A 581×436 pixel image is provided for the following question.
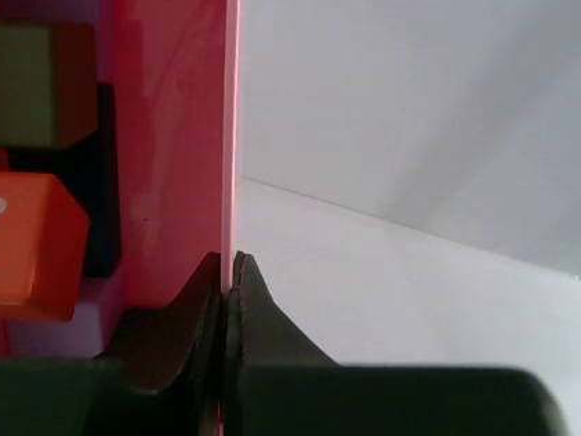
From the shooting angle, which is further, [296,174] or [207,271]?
[296,174]

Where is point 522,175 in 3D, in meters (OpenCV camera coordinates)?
(0.261, -0.048, 0.627)

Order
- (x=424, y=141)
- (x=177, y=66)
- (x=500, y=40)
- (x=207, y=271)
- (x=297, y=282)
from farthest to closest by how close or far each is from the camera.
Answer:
1. (x=297, y=282)
2. (x=424, y=141)
3. (x=500, y=40)
4. (x=177, y=66)
5. (x=207, y=271)

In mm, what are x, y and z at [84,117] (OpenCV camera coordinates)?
(-51, -25, 131)

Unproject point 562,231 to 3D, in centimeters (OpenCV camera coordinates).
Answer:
(33.5, 1.6, 69.1)

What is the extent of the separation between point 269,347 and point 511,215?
66.2 centimetres

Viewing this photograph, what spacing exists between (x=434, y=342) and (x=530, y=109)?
11.31 inches

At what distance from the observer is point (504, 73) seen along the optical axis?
51.8 centimetres

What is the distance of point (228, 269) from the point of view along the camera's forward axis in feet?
0.389

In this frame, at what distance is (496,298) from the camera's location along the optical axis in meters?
0.719

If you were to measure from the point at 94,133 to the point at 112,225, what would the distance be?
28 millimetres

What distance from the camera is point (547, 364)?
0.689 metres

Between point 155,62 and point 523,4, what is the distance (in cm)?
40.9

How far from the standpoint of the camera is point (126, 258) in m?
0.175

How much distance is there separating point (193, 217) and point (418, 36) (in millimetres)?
395

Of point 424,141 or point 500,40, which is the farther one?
point 424,141

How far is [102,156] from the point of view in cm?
14.8

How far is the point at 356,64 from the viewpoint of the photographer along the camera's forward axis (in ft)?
1.748

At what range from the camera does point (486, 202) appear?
67.2 cm

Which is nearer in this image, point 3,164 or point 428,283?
point 3,164

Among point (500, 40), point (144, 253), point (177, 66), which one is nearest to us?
point (177, 66)

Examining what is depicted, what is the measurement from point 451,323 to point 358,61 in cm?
34.6

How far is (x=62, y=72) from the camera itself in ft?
0.385
